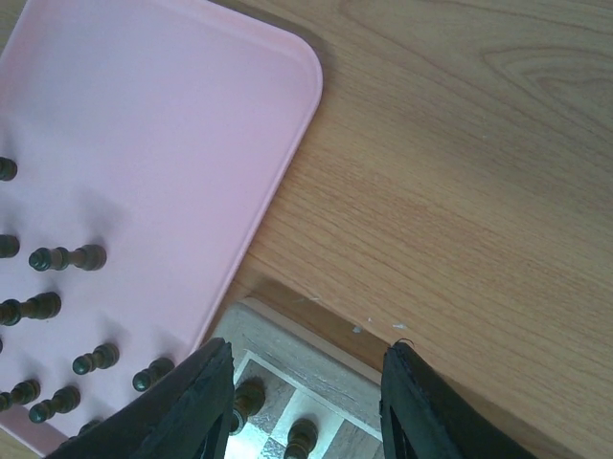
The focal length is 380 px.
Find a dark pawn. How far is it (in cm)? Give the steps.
Pixel: (88, 257)
Opposite edges: (29, 258), (105, 257)
Size in the image = sqrt((105 - 29)^2 + (258 - 257)^2) = 76 px
Actual size ≈ 4.5 cm
Depth = focal length * actual size / size in the image = 380 * 4.5 / 76 = 22.5 cm
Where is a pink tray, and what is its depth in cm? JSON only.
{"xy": [156, 117], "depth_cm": 24.8}
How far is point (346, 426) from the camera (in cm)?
19.4
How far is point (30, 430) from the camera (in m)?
0.24
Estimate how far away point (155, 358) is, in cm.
23.8
